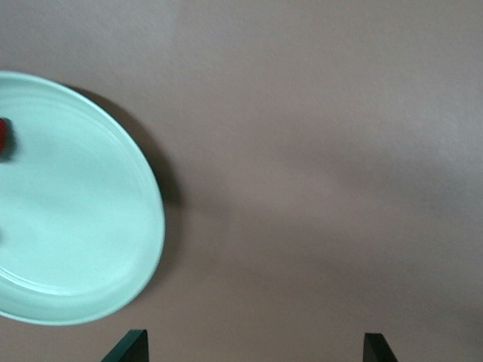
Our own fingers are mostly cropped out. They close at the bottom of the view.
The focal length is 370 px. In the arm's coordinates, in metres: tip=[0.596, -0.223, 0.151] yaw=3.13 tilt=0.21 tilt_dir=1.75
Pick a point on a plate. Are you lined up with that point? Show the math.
Plate: pixel (79, 239)
Going straight down, the gripper lands at: (259, 235)
Offset right in the image ≈ -0.151 m
Offset up in the image ≈ 0.001 m
Image right, in the arm's axes = (cos(yaw), sin(yaw)) = (cos(3.13), sin(3.13)) = (-1.000, 0.012)
Image up, in the arm's axes = (-sin(yaw), cos(yaw)) = (-0.012, -1.000)
Move = offset right × image right + offset up × image up = -0.151 × (-1.000, 0.012) + 0.001 × (-0.012, -1.000) = (0.151, -0.003) m
Goal = tip + move = (0.596, -0.223) + (0.151, -0.003) = (0.747, -0.226) m
Length of the move = √(0.151² + (-0.003)²) = 0.151 m
Lined up (within 0.02 m)? 0.151 ≥ 0.02, so no
